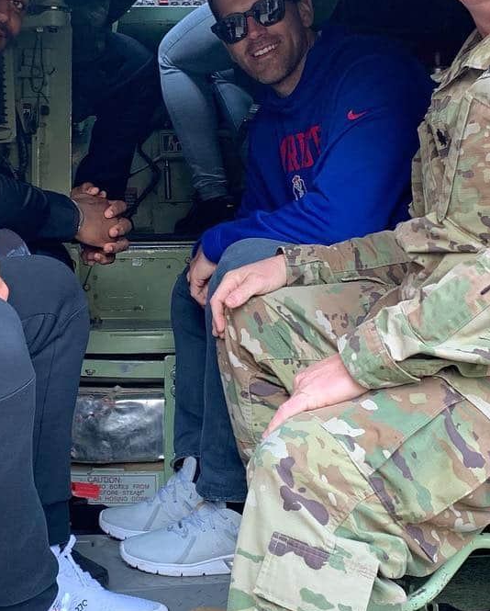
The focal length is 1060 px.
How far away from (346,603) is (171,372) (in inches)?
64.3

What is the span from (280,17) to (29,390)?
1779 millimetres

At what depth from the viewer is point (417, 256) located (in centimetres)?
235

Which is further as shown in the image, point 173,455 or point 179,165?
point 179,165

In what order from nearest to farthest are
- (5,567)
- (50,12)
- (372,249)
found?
(5,567), (372,249), (50,12)

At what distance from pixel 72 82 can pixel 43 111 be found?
0.28 meters

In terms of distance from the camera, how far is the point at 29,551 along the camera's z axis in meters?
1.95

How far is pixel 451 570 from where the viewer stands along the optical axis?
6.36 feet

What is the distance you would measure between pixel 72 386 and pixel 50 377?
6 centimetres

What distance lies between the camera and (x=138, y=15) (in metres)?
4.82

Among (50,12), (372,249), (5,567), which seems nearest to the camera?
(5,567)

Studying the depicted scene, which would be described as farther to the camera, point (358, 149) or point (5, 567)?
point (358, 149)

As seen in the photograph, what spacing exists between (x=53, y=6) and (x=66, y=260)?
0.95 m

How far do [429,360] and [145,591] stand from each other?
118 centimetres

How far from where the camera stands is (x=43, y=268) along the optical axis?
2540mm

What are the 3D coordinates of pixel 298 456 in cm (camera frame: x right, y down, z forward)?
(9, 25, 179)

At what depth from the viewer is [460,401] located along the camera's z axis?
1.89 meters

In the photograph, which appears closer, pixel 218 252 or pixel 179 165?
pixel 218 252

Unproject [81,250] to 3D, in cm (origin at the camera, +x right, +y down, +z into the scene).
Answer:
(-57, -19, 367)

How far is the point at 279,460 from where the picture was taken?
1788 millimetres

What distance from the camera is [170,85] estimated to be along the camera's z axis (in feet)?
13.9

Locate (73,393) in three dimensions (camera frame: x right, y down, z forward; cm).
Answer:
(-41, 21, 251)

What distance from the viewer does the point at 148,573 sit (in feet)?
9.31
